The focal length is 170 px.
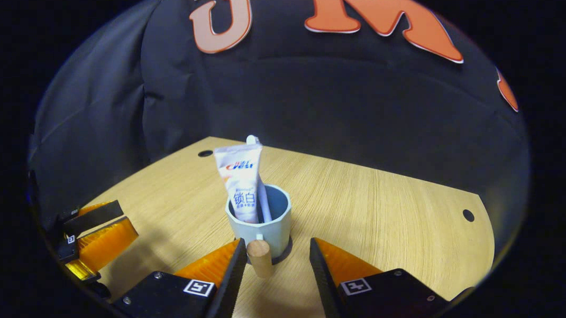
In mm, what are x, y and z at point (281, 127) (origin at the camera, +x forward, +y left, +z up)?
(508, 4, 108)

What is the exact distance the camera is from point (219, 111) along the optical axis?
59.4cm

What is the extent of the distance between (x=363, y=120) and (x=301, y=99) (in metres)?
0.164

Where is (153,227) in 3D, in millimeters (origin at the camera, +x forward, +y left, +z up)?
(279, 289, -164)

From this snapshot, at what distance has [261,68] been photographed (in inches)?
16.55

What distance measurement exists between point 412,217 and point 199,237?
428 mm

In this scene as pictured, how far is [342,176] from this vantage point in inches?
16.61

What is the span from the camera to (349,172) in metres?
0.431

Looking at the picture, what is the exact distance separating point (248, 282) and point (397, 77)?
1.669 feet

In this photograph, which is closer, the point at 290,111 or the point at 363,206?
the point at 363,206

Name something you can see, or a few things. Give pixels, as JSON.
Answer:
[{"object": "coaster", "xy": [285, 254]}, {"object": "cup", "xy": [258, 228]}]

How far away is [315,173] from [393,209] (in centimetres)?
21.9

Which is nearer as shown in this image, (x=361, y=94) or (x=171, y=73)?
(x=361, y=94)

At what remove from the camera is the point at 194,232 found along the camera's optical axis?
27.8 centimetres

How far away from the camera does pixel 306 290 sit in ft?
0.545

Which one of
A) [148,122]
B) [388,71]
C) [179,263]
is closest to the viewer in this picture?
[179,263]

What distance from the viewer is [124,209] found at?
33.1 centimetres

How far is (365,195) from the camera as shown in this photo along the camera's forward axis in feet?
1.139
